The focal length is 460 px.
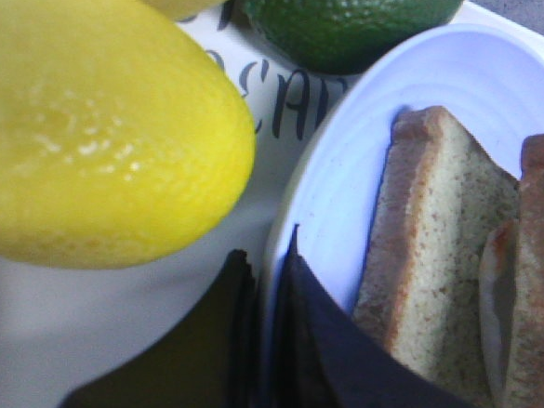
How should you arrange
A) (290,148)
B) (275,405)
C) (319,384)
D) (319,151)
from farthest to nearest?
(290,148) > (319,151) > (275,405) > (319,384)

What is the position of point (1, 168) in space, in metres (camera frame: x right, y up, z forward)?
(-0.041, 0.005, 0.070)

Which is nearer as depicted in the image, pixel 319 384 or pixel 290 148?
pixel 319 384

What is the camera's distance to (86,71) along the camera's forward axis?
0.246 ft

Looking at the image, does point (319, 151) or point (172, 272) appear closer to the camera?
point (319, 151)

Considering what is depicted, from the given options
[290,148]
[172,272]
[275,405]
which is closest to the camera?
[275,405]

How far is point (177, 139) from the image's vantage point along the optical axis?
85 mm

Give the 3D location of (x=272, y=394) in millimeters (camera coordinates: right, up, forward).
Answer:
(0, -38, 95)

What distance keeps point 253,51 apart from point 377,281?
94 mm

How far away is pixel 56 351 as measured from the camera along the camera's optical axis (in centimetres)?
12.1

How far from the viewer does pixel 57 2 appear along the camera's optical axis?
0.250 feet

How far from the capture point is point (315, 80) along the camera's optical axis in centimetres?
18.4

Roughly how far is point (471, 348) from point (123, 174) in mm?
134

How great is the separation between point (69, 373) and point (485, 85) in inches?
7.07

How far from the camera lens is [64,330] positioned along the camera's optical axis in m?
0.123

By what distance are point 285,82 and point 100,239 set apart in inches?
4.42

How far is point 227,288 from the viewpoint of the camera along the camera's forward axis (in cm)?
9.4

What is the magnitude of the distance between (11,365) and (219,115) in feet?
0.268

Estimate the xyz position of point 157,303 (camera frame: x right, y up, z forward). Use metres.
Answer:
(-0.034, -0.030, 0.138)

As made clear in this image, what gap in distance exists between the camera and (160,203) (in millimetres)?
85

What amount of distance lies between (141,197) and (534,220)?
0.121m

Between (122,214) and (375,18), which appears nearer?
(122,214)

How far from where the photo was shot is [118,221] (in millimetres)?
82
